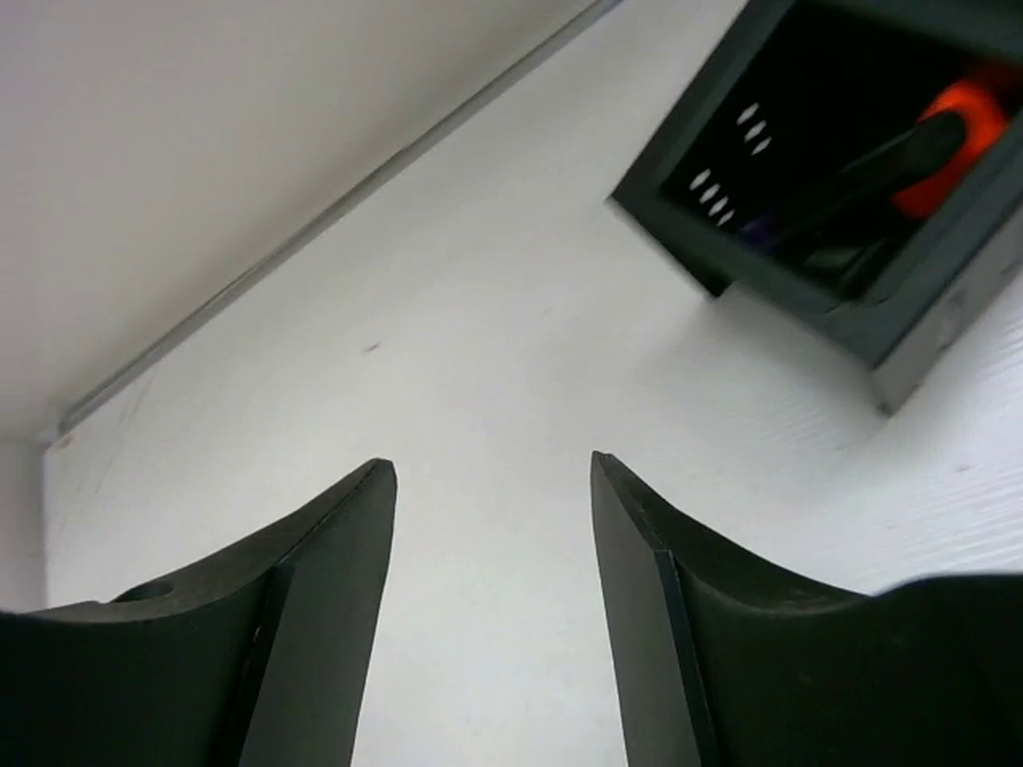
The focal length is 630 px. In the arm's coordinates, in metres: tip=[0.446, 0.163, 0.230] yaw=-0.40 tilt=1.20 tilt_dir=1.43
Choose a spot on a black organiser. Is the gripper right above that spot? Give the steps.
Black organiser: pixel (768, 285)
Where the gripper would land: (730, 508)
Offset right in the picture ≈ 0.053 m
Offset up in the picture ≈ 0.058 m
Picture right, in the arm's axes = (cos(yaw), sin(yaw)) = (cos(-0.40), sin(-0.40)) = (0.921, -0.389)
Picture up, in the arm's axes = (-sin(yaw), cos(yaw)) = (0.389, 0.921)
Move = offset right × picture right + offset up × picture up = 0.053 × (0.921, -0.389) + 0.058 × (0.389, 0.921) = (0.071, 0.033) m
Goal = tip + move = (0.446, 0.163) + (0.071, 0.033) = (0.517, 0.196) m
Distance to move = √(0.071² + 0.033²) = 0.078 m
Lined up (within 0.02 m)? 0.078 ≥ 0.02, so no
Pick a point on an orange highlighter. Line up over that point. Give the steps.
Orange highlighter: pixel (985, 117)
Where the gripper would land: (730, 508)
Offset right in the picture ≈ 0.114 m
Offset up in the picture ≈ 0.099 m
Picture right, in the arm's axes = (cos(yaw), sin(yaw)) = (cos(-0.40), sin(-0.40)) = (0.921, -0.389)
Picture up, in the arm's axes = (-sin(yaw), cos(yaw)) = (0.389, 0.921)
Move = offset right × picture right + offset up × picture up = 0.114 × (0.921, -0.389) + 0.099 × (0.389, 0.921) = (0.144, 0.047) m
Goal = tip + move = (0.446, 0.163) + (0.144, 0.047) = (0.590, 0.210) m
Distance to move = √(0.144² + 0.047²) = 0.151 m
Lined up before the move (within 0.02 m)? 0.151 ≥ 0.02, so no
